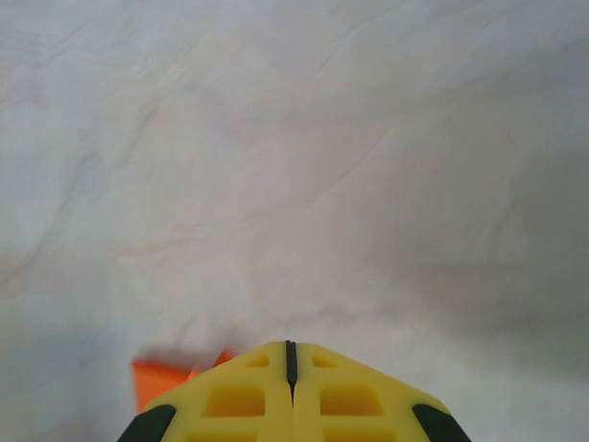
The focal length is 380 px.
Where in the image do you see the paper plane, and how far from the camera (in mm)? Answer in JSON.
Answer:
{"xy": [162, 379], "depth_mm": 172}

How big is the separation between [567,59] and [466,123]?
2.4 cm

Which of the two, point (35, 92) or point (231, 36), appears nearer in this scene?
point (231, 36)

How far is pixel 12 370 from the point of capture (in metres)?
0.290

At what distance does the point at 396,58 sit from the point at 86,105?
17.2 cm

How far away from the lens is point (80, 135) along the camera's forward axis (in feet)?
0.686

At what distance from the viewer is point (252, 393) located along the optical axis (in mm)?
70

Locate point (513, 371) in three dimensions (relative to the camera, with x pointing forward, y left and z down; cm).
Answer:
(9.8, -5.7, 3.9)

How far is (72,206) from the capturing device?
0.721ft

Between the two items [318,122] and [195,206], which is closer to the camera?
[318,122]

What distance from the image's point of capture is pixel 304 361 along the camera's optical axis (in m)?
0.079

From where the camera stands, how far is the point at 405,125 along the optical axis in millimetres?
109

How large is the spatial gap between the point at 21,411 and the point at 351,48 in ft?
1.145

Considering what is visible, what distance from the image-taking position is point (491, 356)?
0.100m

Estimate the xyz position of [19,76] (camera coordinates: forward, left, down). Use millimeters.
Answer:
(248, 185, -98)

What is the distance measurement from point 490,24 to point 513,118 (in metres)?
0.025

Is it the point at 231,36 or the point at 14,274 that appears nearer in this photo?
the point at 231,36

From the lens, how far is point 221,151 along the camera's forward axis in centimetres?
14.9
